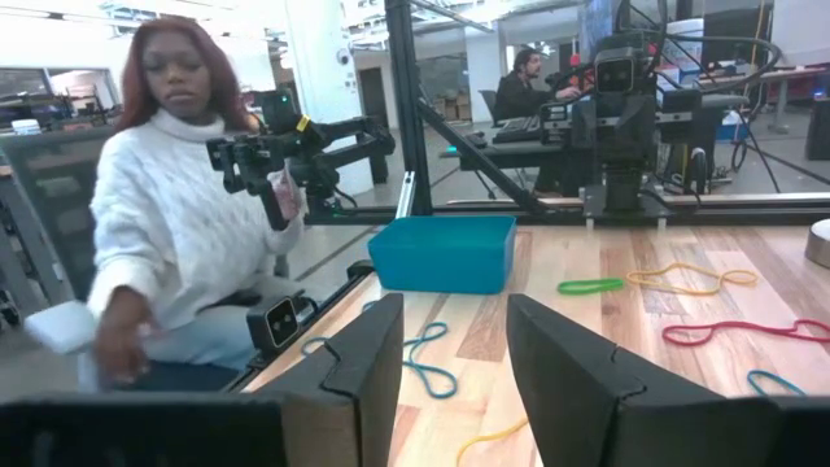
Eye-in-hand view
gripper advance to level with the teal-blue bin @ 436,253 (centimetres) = 38.8
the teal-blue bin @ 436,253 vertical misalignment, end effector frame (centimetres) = 14.9 down
